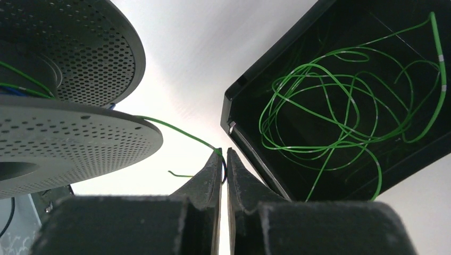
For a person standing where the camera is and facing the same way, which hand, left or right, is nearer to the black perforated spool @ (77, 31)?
Left
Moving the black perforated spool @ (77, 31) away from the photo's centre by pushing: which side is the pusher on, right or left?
Right
